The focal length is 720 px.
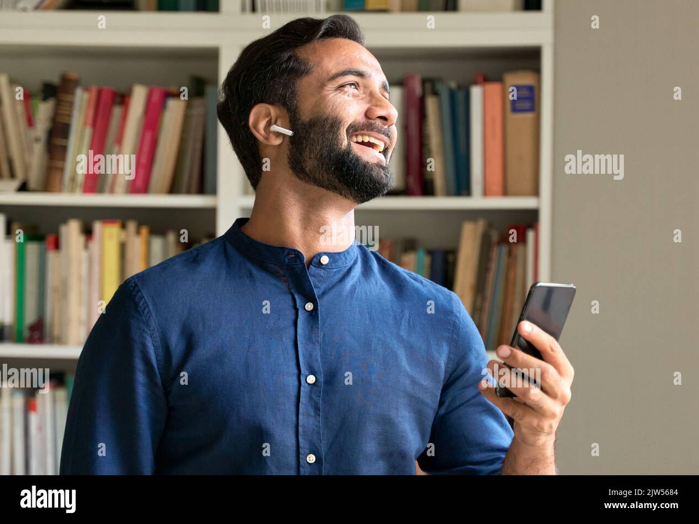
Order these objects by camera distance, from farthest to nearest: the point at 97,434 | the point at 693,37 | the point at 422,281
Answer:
1. the point at 693,37
2. the point at 422,281
3. the point at 97,434

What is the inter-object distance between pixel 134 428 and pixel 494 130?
1.33 meters

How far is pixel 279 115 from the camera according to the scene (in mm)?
1248

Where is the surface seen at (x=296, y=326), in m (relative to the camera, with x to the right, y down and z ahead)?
(-0.08, 0.10, 1.08)

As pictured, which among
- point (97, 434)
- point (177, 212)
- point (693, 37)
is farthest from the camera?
point (177, 212)

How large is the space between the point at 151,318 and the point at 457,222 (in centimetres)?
134

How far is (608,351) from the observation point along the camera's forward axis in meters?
1.92

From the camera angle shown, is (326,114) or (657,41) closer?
(326,114)

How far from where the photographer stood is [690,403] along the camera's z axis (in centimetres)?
185

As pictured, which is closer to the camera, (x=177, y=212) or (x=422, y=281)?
(x=422, y=281)

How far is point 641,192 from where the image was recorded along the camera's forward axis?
1904mm

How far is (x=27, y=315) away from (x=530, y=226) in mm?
1454

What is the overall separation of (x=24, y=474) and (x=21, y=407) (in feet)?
0.60

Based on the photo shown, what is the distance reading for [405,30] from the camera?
1954 mm

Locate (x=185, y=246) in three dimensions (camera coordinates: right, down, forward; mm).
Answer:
(-475, -45, 2092)

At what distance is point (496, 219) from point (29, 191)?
1360 mm

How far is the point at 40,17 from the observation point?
1994mm

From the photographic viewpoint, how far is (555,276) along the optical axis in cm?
194

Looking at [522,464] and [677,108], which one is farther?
[677,108]

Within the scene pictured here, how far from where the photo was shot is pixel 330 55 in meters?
1.23

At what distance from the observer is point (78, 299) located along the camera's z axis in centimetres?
202

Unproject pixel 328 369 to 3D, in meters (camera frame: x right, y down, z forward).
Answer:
(-0.03, 0.16, 1.08)

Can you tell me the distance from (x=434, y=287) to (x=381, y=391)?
0.74ft
